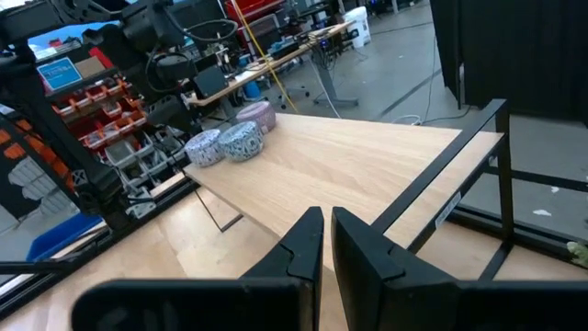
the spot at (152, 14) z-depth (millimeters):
425
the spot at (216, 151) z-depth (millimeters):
452
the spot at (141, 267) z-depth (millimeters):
572
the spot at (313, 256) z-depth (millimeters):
68
